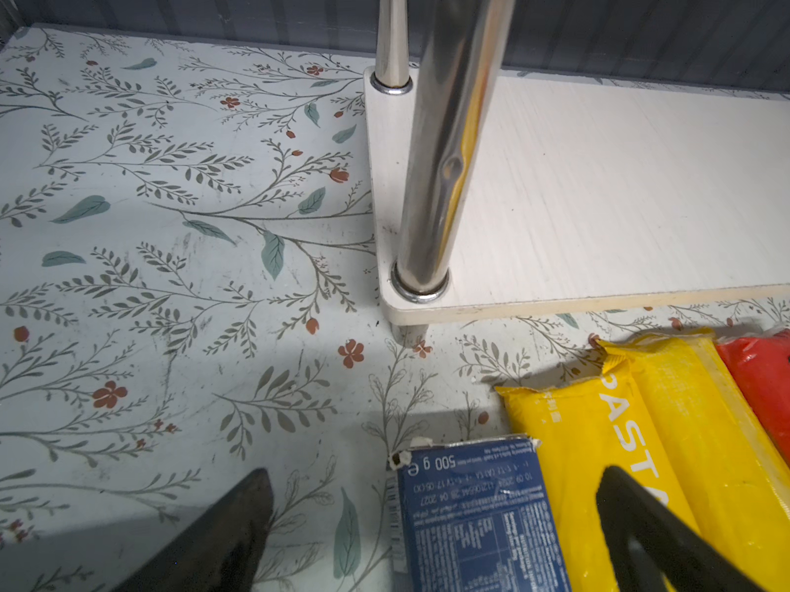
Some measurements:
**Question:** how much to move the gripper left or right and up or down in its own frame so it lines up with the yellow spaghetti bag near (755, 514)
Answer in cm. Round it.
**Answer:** 17 cm right; 9 cm down

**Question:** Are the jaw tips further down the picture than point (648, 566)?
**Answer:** no

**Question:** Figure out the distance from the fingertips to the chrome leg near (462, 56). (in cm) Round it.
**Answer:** 10 cm

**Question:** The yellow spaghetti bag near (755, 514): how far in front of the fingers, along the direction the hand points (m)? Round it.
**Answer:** 0.04 m

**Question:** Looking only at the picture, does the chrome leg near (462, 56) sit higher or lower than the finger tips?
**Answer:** higher

